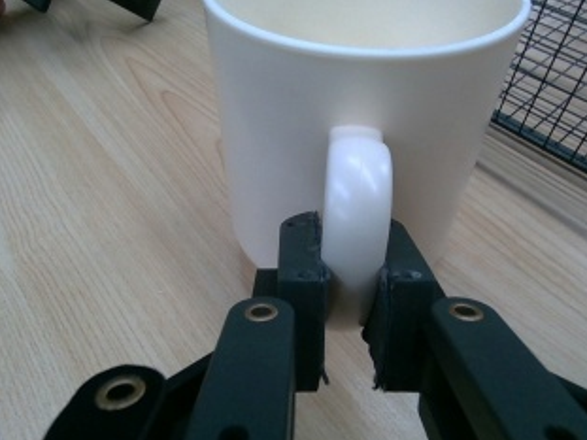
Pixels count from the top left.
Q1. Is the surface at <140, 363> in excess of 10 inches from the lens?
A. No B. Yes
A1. A. No

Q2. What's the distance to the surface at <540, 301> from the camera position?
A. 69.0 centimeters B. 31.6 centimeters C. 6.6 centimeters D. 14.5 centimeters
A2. D. 14.5 centimeters

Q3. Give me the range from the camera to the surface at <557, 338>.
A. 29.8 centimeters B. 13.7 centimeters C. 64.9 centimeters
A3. B. 13.7 centimeters

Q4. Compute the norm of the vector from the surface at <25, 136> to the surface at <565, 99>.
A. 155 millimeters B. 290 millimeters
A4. B. 290 millimeters

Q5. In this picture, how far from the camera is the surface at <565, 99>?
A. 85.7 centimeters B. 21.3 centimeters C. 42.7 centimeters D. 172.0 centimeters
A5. B. 21.3 centimeters

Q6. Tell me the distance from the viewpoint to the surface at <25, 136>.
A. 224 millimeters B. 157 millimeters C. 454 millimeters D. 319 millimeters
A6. A. 224 millimeters

